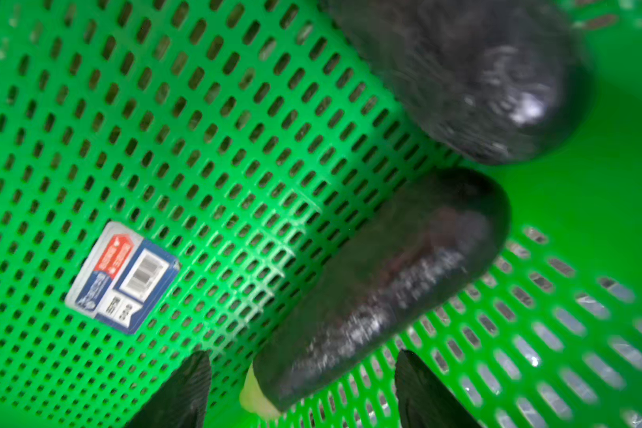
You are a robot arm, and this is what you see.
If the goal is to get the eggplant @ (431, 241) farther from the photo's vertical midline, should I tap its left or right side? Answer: left
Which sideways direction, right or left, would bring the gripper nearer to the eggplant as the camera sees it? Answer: right
